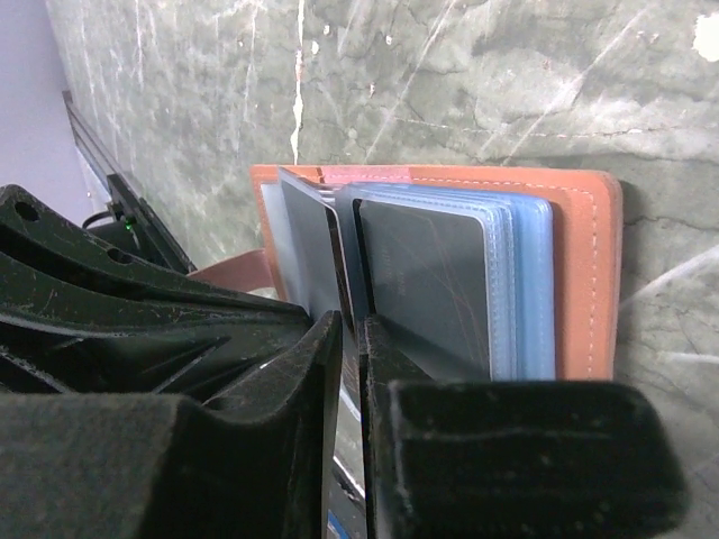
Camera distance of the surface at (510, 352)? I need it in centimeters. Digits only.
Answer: 10.4
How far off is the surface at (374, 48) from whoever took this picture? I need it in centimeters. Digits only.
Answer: 12.5
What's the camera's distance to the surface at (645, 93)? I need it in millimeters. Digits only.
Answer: 78
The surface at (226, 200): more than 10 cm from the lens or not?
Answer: Yes
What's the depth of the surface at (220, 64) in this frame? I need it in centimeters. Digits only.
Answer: 20.1
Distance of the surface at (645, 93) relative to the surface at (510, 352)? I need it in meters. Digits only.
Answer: 0.060
